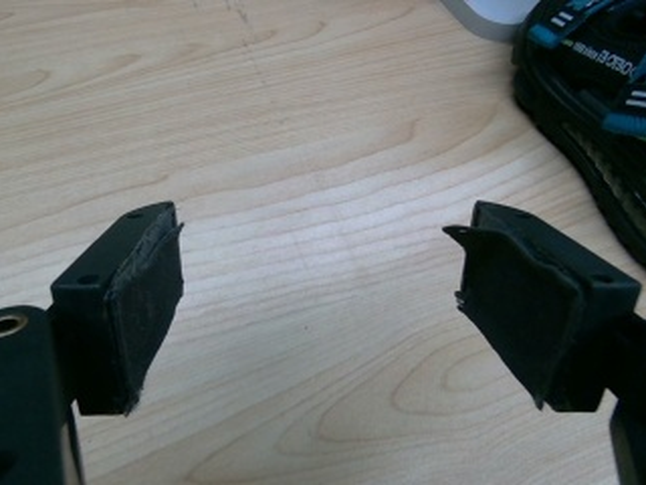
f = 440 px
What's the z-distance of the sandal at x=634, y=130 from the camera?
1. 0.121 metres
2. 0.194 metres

2. 0.194 metres

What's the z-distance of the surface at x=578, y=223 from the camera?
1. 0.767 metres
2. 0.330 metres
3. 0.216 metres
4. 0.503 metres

3. 0.216 metres

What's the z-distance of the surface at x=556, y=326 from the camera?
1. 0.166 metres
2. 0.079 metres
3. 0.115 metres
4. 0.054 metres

2. 0.079 metres

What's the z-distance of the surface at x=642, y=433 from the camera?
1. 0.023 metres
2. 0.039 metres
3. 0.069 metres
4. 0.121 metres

3. 0.069 metres

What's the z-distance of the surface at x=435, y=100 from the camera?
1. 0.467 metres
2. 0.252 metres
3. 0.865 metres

2. 0.252 metres

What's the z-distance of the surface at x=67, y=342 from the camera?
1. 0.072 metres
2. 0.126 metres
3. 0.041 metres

1. 0.072 metres

